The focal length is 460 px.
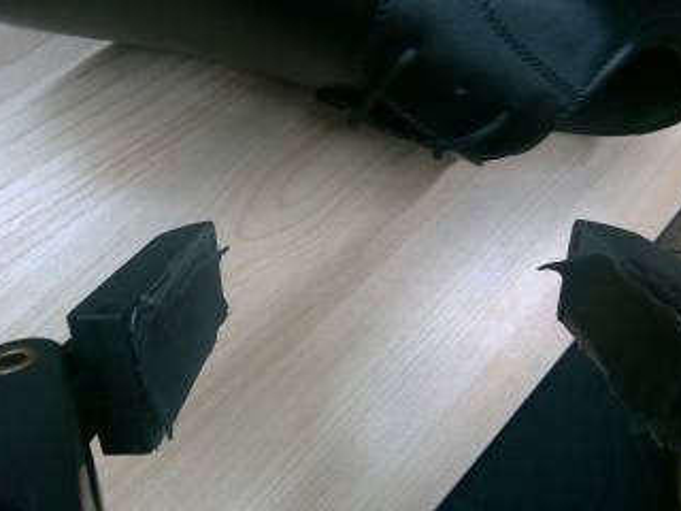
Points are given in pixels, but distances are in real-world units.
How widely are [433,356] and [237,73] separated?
146 millimetres

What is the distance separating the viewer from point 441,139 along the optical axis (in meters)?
0.147

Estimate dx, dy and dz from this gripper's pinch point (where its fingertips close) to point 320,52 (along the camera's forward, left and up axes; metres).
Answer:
(0.035, 0.015, 0.058)

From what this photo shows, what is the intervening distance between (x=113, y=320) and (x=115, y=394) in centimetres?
1.3

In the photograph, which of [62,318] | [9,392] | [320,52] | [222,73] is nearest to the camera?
[9,392]

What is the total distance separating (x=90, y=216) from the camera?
17.9cm

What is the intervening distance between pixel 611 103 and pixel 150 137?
184 mm

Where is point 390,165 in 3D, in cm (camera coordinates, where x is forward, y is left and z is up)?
(20.3, -2.2, 4.0)

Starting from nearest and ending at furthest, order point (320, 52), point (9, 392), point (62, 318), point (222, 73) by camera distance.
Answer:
point (9, 392) → point (320, 52) → point (62, 318) → point (222, 73)

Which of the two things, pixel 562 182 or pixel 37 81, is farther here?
pixel 562 182

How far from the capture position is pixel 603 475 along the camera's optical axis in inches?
10.65

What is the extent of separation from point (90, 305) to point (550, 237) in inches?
7.65

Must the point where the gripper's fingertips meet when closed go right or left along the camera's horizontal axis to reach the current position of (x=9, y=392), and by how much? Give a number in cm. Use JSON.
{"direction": "left", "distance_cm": 5.3}

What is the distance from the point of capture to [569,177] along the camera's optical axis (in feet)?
0.713

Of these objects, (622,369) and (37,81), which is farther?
(37,81)

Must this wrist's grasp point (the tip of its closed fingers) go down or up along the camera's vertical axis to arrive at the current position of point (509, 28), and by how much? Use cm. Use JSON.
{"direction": "up", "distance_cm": 5.7}

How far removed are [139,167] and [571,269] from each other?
0.527ft

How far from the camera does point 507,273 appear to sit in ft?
0.666

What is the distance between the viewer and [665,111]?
0.169 metres

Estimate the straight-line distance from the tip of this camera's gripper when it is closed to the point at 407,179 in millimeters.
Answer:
102

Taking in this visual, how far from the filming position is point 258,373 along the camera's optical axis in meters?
0.178

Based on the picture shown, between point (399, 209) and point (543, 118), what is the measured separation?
0.078m

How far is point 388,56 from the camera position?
131mm

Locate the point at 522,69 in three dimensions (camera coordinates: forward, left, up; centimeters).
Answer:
(12.7, -5.1, 5.2)

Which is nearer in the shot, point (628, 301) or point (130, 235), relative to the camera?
point (628, 301)

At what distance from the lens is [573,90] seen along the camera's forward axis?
128 mm

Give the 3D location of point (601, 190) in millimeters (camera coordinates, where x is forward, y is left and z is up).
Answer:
(219, -127, 32)
